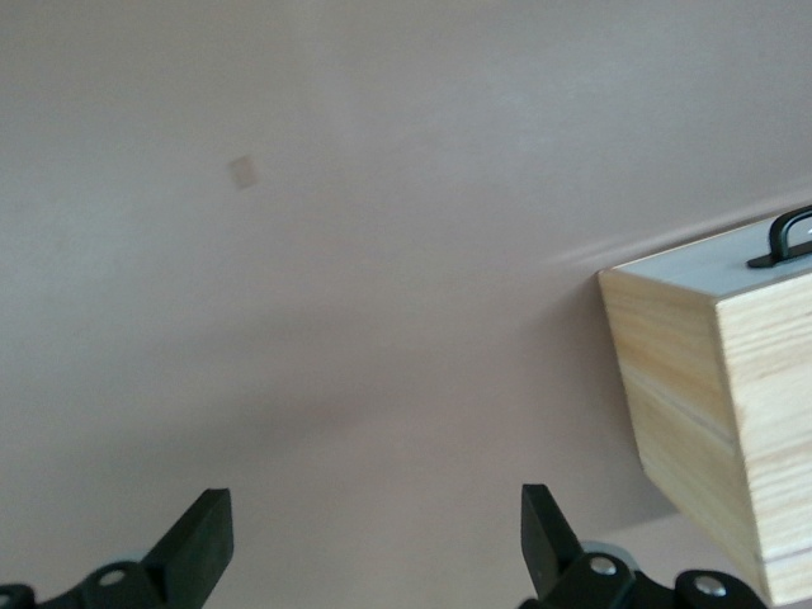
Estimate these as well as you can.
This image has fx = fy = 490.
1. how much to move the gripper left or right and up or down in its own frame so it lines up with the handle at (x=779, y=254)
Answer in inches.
It's 11.6 in right and 3.4 in up.
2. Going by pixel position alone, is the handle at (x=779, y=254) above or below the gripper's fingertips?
The handle at (x=779, y=254) appears above the gripper's fingertips in the picture.
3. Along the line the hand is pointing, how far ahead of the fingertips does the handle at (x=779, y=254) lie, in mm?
Around 221 mm forward.
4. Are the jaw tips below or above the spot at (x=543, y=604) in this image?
The jaw tips appear above the spot at (x=543, y=604) in the image.
